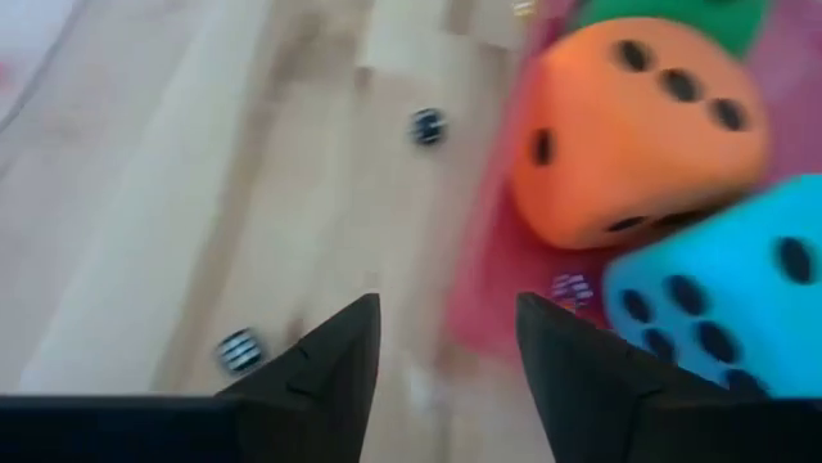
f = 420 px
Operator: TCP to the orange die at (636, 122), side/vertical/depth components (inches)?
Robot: Right: 2.8 inches; up: 1.7 inches; forward: 2.4 inches
